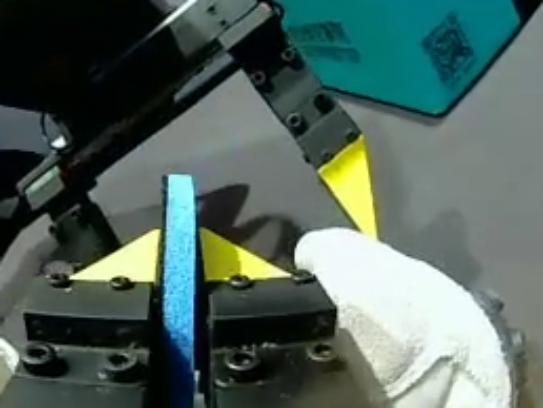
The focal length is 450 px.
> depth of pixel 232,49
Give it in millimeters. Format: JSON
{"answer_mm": 150}
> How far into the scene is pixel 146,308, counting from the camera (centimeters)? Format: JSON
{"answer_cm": 8.3}
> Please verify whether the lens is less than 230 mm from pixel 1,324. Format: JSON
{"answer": false}
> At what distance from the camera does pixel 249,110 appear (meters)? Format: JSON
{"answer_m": 0.648}
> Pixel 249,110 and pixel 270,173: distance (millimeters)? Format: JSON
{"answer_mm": 225}
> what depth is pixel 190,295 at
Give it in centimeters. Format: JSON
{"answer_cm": 9.8}
